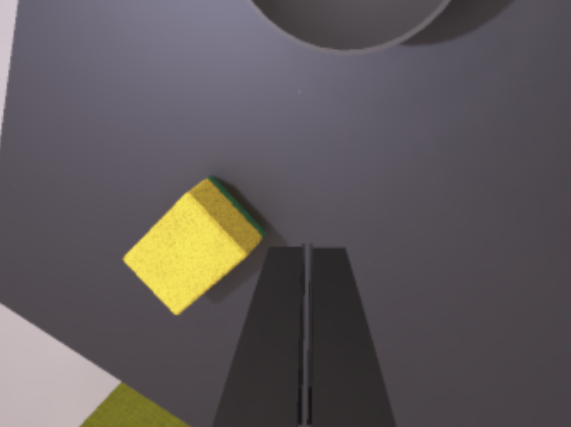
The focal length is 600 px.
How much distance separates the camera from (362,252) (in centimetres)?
44.9

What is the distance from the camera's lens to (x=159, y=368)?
0.595m

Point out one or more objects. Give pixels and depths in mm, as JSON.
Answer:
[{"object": "sponge", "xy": [195, 245], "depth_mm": 460}]

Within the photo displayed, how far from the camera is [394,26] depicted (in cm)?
33.5

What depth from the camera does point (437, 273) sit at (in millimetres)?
431

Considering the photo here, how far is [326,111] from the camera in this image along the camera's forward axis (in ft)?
1.348

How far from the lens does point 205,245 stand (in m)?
0.456

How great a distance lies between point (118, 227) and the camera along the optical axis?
1.759 ft

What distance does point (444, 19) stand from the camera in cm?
35.4
